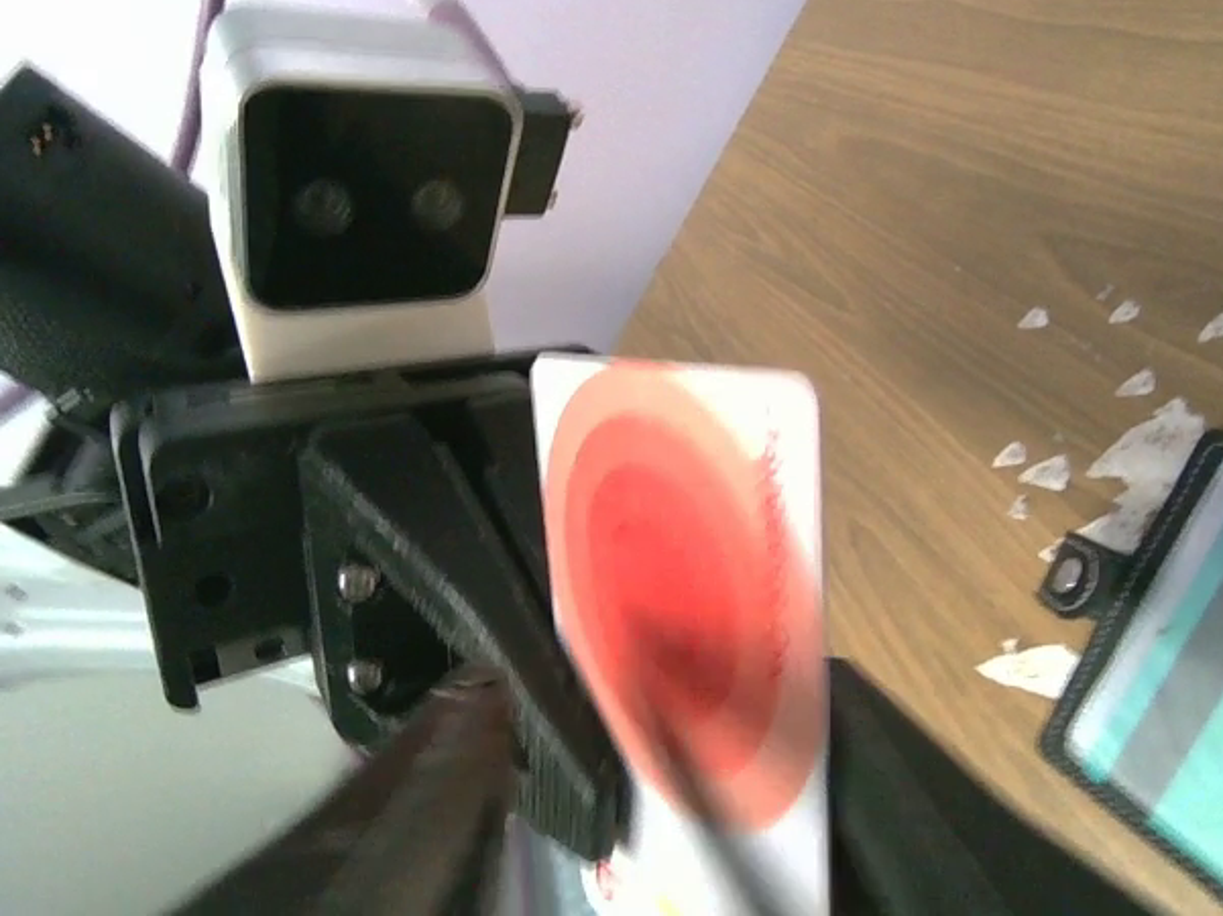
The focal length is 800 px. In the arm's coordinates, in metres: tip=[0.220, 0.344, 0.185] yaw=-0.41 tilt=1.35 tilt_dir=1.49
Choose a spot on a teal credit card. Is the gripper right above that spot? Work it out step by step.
Teal credit card: at (1187, 723)
Going straight down, the gripper lands at: (658, 704)
Gap right in the image ≈ -0.009 m, after correcting for the viewing angle (in raw pixels, the point is right of the landing spot)
Gap up in the image ≈ 0.033 m, after correcting for the viewing angle (in raw pixels, the point is below the landing spot)
Image right, in the arm's axes = (cos(yaw), sin(yaw)) = (cos(-0.41), sin(-0.41)) = (0.917, -0.399)
Image up, in the arm's axes = (-sin(yaw), cos(yaw)) = (0.399, 0.917)
Move = gap right × image right + gap up × image up = -0.009 × (0.917, -0.399) + 0.033 × (0.399, 0.917) = (0.005, 0.034) m
Goal = tip + move = (0.220, 0.344) + (0.005, 0.034) = (0.225, 0.378) m
Distance to move = √(0.005² + 0.034²) = 0.034 m
Lined up (within 0.02 m)? 0.034 ≥ 0.02, so no
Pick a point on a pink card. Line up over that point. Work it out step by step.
Pink card: at (680, 469)
Going straight down, the gripper lands at: (658, 704)
Gap right in the image ≈ 0.024 m
Gap up in the image ≈ 0.015 m
Image right, in the arm's axes = (cos(yaw), sin(yaw)) = (cos(-0.41), sin(-0.41)) = (0.917, -0.399)
Image up, in the arm's axes = (-sin(yaw), cos(yaw)) = (0.399, 0.917)
Move = gap right × image right + gap up × image up = 0.024 × (0.917, -0.399) + 0.015 × (0.399, 0.917) = (0.028, 0.004) m
Goal = tip + move = (0.220, 0.344) + (0.028, 0.004) = (0.248, 0.348) m
Distance to move = √(0.028² + 0.004²) = 0.028 m
Lined up to begin with (within 0.02 m)? 0.028 ≥ 0.02, so no
